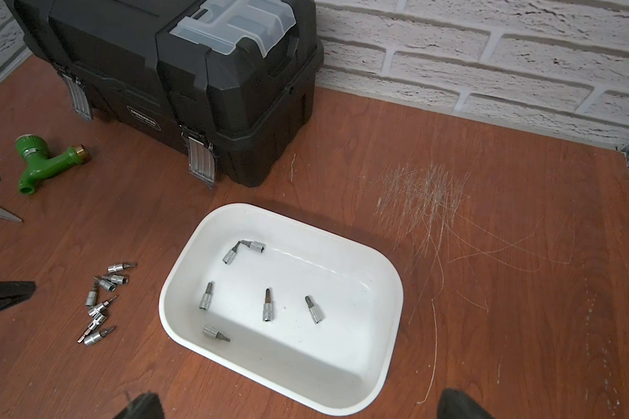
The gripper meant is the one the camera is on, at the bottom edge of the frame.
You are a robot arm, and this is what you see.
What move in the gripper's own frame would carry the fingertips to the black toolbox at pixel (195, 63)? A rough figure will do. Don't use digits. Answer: one hundred fifteen millimetres left, then one hundred eight millimetres up, then two hundred ninety-three millimetres forward
